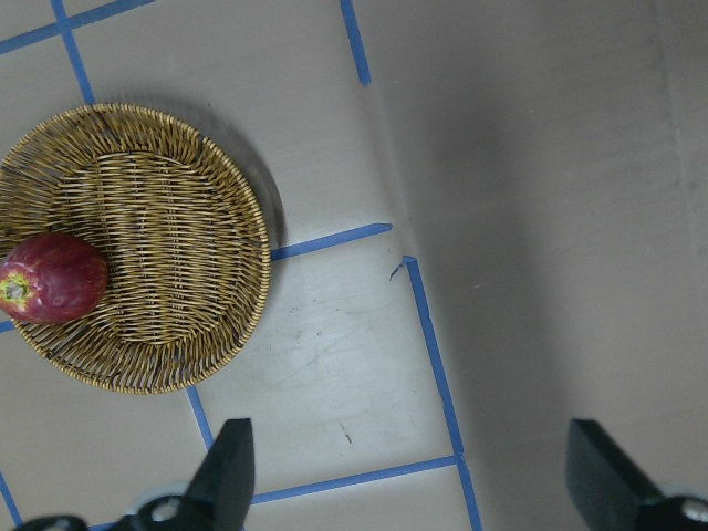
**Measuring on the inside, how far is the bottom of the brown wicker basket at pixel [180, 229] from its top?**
Approx. 3.2 centimeters

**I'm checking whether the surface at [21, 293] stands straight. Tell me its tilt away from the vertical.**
Approx. 74°

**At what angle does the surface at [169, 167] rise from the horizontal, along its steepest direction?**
Approx. 3°

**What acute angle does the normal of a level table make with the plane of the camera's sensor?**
Approx. 77°

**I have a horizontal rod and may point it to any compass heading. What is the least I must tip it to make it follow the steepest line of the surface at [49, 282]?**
Approx. 40°

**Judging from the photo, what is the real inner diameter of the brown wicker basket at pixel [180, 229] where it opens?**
Approx. 23.9 centimeters

